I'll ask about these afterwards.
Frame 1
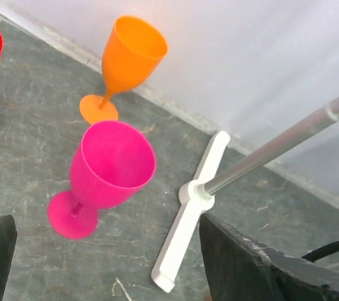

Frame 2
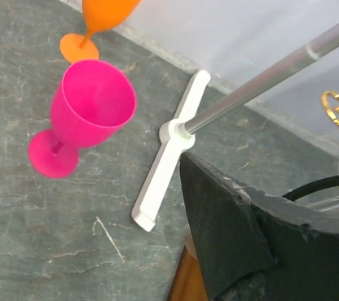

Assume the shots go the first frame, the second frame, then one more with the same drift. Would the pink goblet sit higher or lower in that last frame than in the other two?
Higher.

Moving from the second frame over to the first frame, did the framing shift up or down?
Up.

